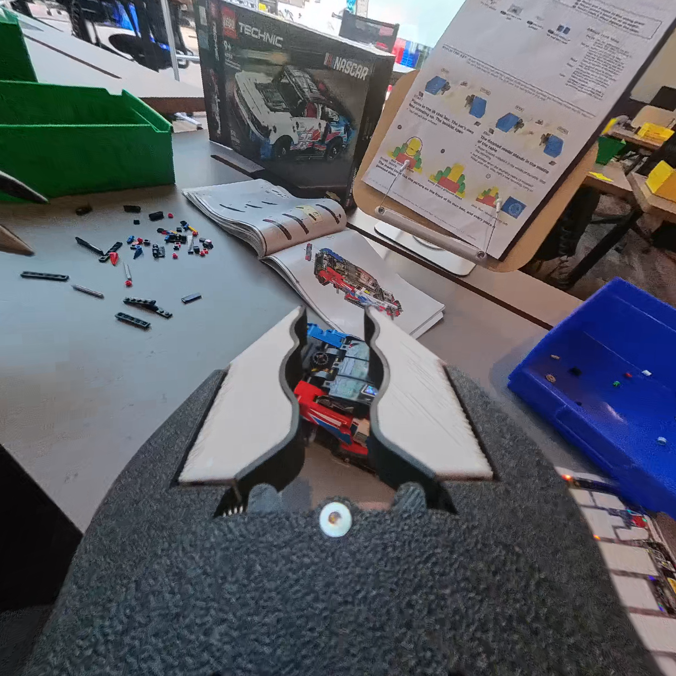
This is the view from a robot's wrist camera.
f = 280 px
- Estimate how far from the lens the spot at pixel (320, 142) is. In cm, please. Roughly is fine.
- The camera is 59 cm from the spot at pixel (320, 142).
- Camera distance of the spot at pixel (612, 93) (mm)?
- The camera is 414 mm from the spot at pixel (612, 93).
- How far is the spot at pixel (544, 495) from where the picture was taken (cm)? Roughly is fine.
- It's 6 cm away.
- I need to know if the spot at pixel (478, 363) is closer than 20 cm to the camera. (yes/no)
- no
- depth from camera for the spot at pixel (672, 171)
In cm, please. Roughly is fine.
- It's about 128 cm away.
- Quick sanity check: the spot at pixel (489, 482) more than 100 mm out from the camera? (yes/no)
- no
